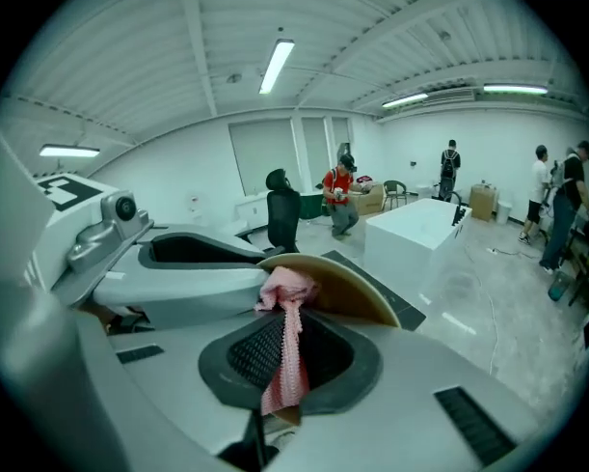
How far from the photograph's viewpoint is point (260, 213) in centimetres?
307.6

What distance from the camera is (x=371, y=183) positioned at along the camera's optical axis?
2.98 metres

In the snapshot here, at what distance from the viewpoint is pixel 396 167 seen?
4021mm

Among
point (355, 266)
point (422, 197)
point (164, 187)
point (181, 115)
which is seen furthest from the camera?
point (422, 197)

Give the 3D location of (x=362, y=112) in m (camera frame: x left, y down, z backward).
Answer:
(-1.992, -3.579, -3.212)

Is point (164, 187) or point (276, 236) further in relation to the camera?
point (164, 187)

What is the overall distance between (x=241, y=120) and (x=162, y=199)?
8.153 ft

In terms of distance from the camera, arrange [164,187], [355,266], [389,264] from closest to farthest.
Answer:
[355,266]
[389,264]
[164,187]

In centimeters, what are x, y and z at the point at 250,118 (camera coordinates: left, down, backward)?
(99.7, -263.7, -264.6)

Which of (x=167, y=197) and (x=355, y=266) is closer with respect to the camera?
(x=355, y=266)

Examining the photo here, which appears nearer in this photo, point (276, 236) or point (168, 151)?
point (276, 236)

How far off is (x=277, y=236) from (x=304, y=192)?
2664 millimetres

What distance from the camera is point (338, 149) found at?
371.4 cm

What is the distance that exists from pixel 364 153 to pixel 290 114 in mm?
2565

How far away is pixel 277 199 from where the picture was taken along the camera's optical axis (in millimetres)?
1290

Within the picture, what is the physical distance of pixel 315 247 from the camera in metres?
2.31

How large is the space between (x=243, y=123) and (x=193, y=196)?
2000 millimetres

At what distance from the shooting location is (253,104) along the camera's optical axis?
2.40 m

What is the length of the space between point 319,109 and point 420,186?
337.2 cm

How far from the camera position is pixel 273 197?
1.34 meters

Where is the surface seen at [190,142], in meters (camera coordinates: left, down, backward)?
(2.239, -2.001, -2.393)

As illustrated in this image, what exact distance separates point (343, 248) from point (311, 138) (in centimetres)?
302.9

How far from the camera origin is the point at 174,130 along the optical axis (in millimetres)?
2168
